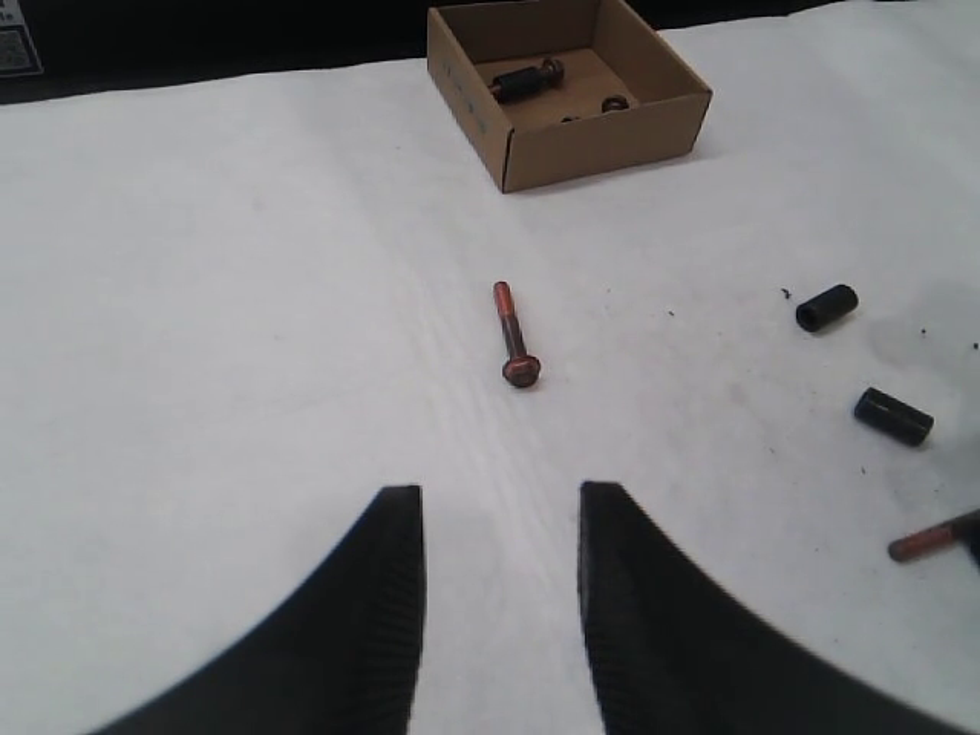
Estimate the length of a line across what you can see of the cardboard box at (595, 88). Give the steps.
Physical size: about 17.5 cm
Endpoints: (446, 101), (701, 79)
Size in the image = sqrt((701 - 446)^2 + (101 - 79)^2) = 256 px
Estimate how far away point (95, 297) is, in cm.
40.6
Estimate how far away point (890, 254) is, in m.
0.494
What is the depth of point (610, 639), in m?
0.097
